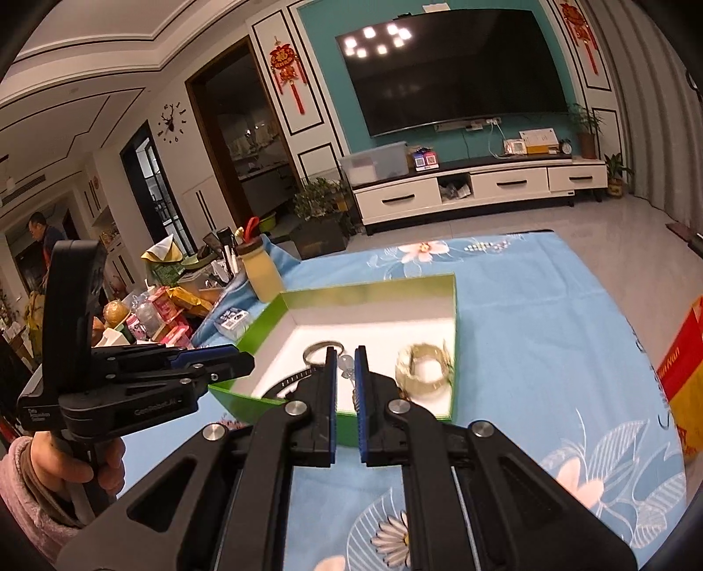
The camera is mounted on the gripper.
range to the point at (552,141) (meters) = 1.419
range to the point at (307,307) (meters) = 0.430
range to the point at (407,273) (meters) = 0.509
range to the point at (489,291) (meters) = 0.380
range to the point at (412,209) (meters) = 1.832
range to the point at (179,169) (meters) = 2.437
